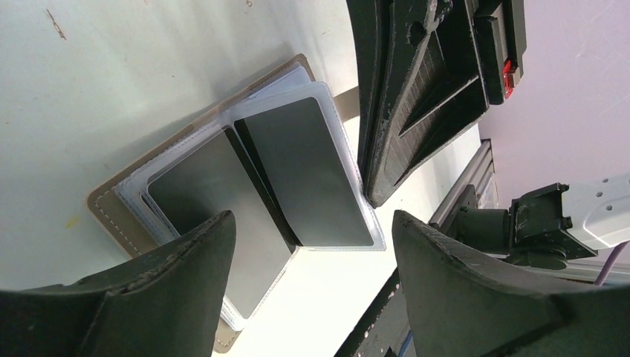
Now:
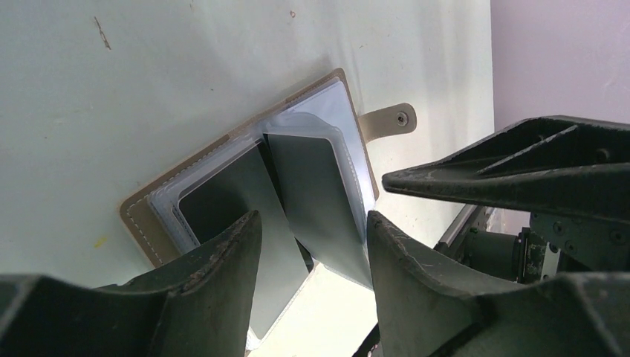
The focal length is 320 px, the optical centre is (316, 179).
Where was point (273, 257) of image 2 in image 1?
[252, 239]
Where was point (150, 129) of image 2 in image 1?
[112, 119]
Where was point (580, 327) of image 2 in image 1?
on the gripper
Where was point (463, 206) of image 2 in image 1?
[448, 185]
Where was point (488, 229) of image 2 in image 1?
[479, 208]
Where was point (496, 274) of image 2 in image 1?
[487, 246]
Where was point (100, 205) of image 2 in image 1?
[67, 196]
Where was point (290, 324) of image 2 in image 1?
[280, 308]
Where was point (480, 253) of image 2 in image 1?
[469, 228]
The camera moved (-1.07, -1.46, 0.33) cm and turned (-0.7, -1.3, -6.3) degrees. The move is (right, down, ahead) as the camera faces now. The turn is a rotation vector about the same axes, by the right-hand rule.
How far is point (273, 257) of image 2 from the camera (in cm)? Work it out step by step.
Match in image 1: (252, 239)
Lens distortion: small
Without the rotation = (252, 239) rotated by (0.7, 1.3, 6.3) degrees = (254, 228)
Shift in y = 228 - 257 = -29 px
Pixels from centre = 228 - 179 = 49 px
Depth = (focal length * move down - pixels from centre * move ahead) / shift = (320 * (-1.46) - 49 * 0.33) / (-29) = (-467.2 - 16.17) / (-29) = -483.37 / (-29) = 16.7 cm
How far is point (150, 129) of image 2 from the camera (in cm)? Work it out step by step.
Match in image 1: (112, 119)
Lens distortion: small
Without the rotation = (112, 119) rotated by (0.7, 1.3, 6.3) degrees = (129, 94)
Shift in y = 94 - 129 = -35 px
Pixels from centre = 94 - 179 = -85 px
Depth = (focal length * move down - pixels from centre * move ahead) / shift = (320 * (-1.46) - (-85) * 0.33) / (-35) = (-467.2 - (-28.05)) / (-35) = -439.15 / (-35) = 12.5 cm
